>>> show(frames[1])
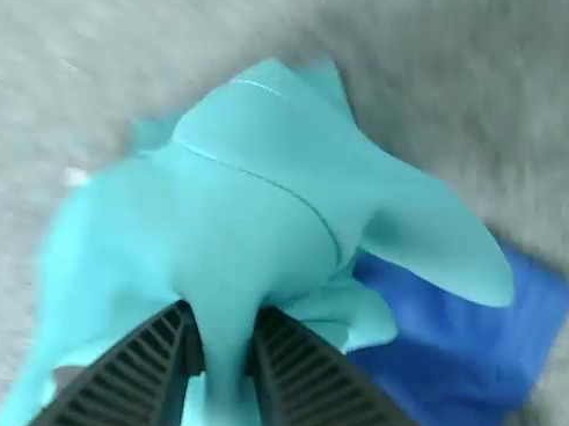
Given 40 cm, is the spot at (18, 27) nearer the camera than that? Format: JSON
{"answer": true}
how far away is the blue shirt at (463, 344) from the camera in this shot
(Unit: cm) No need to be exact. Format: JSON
{"answer_cm": 24}
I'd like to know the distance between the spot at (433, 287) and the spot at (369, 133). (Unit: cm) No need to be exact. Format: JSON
{"answer_cm": 8}
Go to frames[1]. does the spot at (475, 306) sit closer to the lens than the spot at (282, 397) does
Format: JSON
{"answer": false}
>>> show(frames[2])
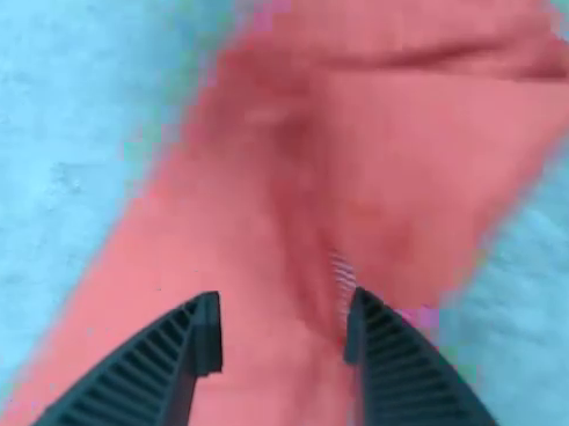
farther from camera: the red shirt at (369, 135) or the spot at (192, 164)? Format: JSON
{"answer": "spot at (192, 164)"}
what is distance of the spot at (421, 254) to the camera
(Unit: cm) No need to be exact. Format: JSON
{"answer_cm": 20}
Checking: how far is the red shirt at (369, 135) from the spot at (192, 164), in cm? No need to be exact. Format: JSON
{"answer_cm": 8}
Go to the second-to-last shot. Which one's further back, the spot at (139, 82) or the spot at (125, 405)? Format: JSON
{"answer": "spot at (139, 82)"}
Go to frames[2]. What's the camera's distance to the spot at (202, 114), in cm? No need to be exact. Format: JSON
{"answer_cm": 22}
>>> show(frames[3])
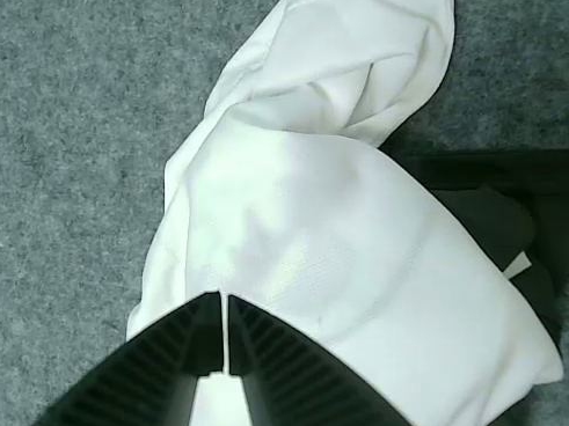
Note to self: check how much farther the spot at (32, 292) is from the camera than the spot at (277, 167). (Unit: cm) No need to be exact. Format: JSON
{"answer_cm": 8}
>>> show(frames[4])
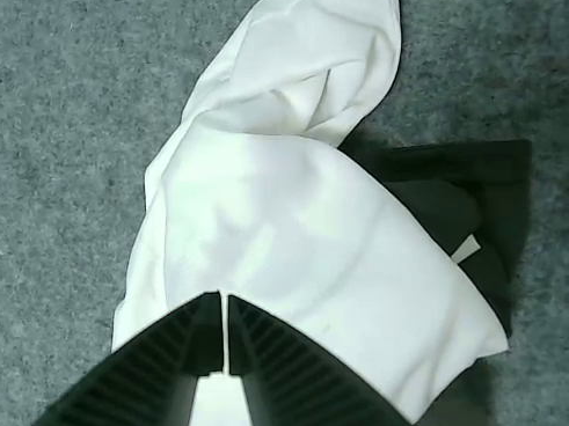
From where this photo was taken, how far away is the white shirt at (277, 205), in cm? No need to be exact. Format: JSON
{"answer_cm": 22}
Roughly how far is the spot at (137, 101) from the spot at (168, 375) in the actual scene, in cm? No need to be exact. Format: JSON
{"answer_cm": 21}
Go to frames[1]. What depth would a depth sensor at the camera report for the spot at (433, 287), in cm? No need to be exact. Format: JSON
{"answer_cm": 23}
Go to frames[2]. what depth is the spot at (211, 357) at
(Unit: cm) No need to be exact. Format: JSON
{"answer_cm": 12}
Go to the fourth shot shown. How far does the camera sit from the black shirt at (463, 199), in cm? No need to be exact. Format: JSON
{"answer_cm": 23}
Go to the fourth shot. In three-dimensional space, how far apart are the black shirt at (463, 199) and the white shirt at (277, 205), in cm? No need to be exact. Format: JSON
{"answer_cm": 8}
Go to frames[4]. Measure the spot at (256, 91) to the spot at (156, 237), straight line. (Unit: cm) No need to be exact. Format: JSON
{"answer_cm": 8}
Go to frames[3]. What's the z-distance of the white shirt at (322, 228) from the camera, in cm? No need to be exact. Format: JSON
{"answer_cm": 20}
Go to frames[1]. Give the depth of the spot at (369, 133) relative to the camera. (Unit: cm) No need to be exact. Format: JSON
{"answer_cm": 26}
